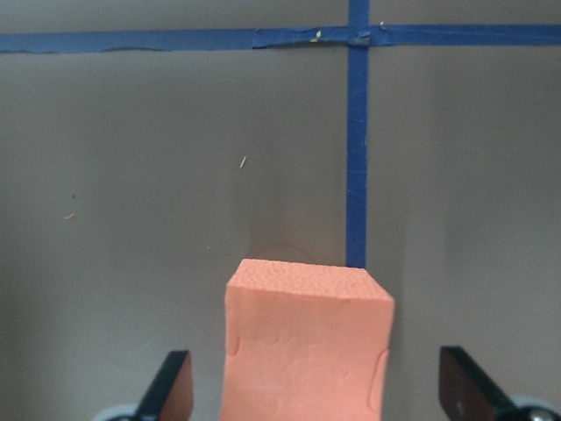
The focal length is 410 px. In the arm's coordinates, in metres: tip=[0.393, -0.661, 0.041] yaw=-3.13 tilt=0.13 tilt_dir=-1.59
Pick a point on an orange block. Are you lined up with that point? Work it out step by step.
Orange block: at (308, 326)
Going straight down, the gripper lands at: (312, 358)
Error right in the picture: about -0.002 m
Error up in the picture: about 0.017 m
Picture right, in the arm's axes = (cos(yaw), sin(yaw)) = (cos(-3.13), sin(-3.13)) = (-1.000, -0.012)
Picture up, in the arm's axes = (-sin(yaw), cos(yaw)) = (0.012, -1.000)
Move = error right * picture right + error up * picture up = -0.002 * (-1.000, -0.012) + 0.017 * (0.012, -1.000) = (0.002, -0.017) m
Goal = tip + move = (0.393, -0.661) + (0.002, -0.017) = (0.395, -0.678) m
Distance to move = sqrt(0.002^2 + (-0.017)^2) = 0.017 m
Lined up (within 0.02 m)? 0.017 < 0.02, so yes
